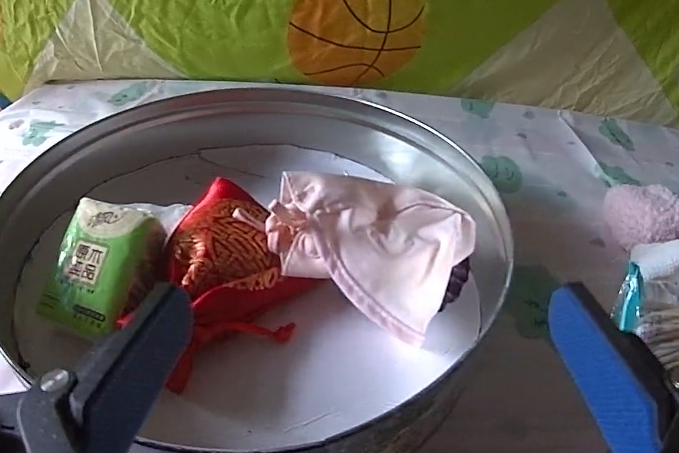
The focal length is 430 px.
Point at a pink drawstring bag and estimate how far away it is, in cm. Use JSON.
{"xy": [382, 239], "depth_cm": 20.1}
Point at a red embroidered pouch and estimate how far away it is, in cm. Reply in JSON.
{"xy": [226, 246], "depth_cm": 19.5}
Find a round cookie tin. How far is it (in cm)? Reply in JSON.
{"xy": [48, 175], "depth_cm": 21.7}
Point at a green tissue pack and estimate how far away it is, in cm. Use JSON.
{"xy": [98, 260], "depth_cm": 17.1}
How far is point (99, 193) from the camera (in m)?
0.259
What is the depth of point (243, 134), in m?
0.329
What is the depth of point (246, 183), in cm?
31.0
